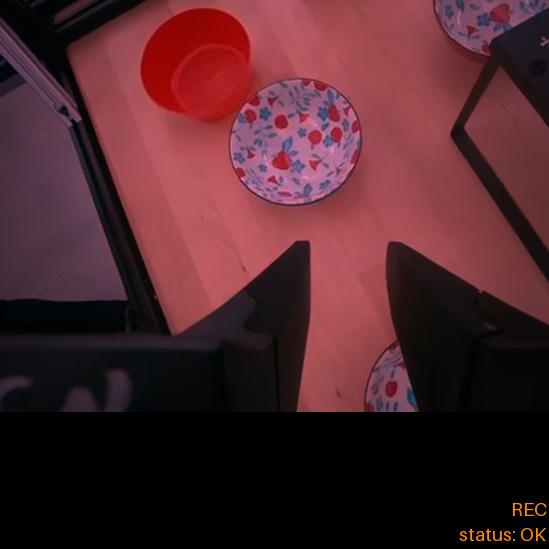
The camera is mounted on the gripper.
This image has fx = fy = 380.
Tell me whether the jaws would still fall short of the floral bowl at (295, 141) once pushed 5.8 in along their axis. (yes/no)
yes
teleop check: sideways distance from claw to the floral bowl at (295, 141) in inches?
left by 1.2 in
